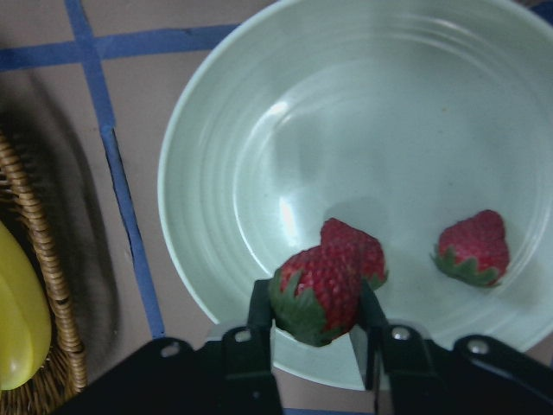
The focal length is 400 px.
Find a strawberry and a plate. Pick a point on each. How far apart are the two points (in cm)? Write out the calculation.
Strawberry: at (471, 250), depth: about 17.1 cm
Plate: at (392, 117), depth: about 17.8 cm
Offset in the image plane: about 6.6 cm
Depth offset = 17.8 - 17.1 = 0.7 cm
Total distance = sqrt(offset in the image plane^2 + depth offset^2) = sqrt(6.6^2 + 0.7^2) = 6.6 cm
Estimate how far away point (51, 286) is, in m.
0.20
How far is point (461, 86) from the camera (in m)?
0.17
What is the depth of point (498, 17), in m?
0.14
